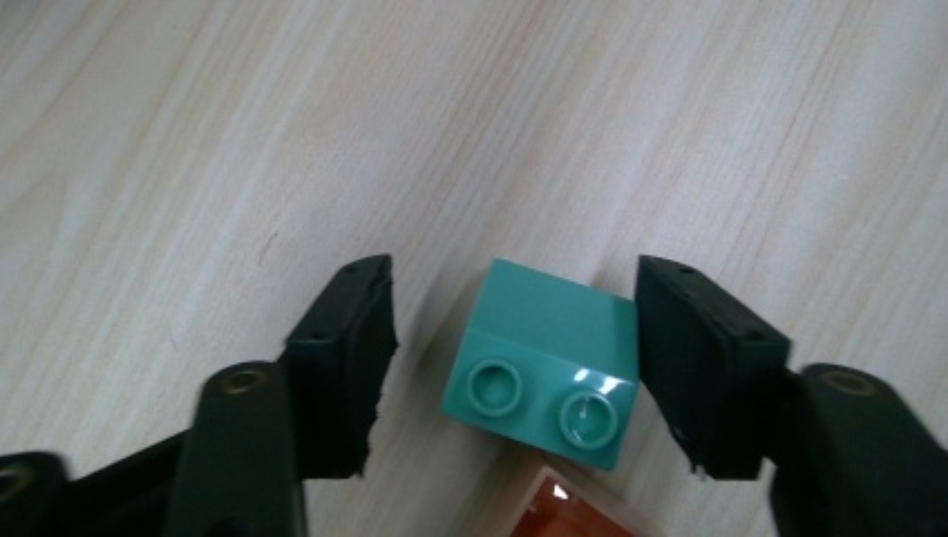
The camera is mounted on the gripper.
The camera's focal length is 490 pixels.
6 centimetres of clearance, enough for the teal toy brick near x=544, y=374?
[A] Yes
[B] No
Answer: A
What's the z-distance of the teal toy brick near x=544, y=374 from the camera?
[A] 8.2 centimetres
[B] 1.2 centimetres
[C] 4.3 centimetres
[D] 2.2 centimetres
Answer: A
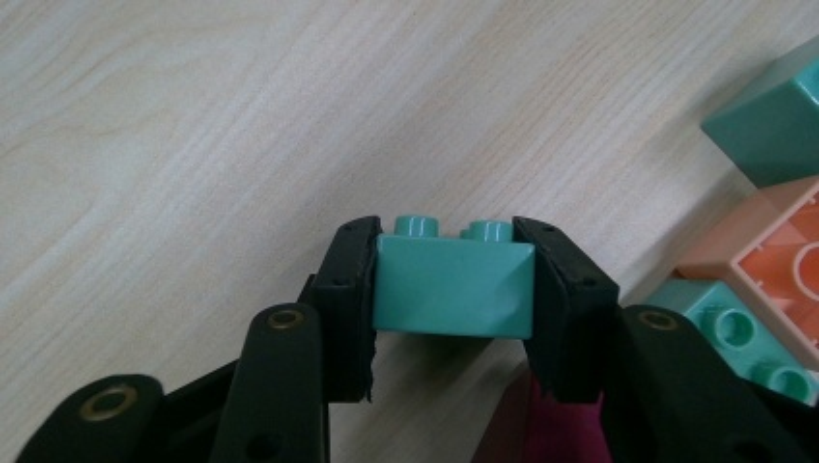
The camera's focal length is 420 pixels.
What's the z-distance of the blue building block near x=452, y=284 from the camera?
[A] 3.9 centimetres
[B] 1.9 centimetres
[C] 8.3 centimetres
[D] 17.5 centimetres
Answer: C
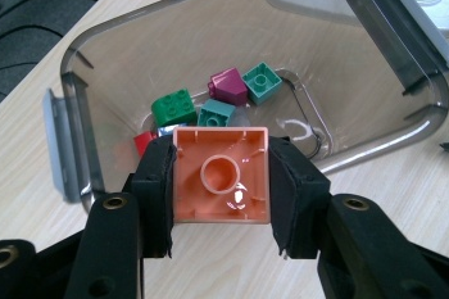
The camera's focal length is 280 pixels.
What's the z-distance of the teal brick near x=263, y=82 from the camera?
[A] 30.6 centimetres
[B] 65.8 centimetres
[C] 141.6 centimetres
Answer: A
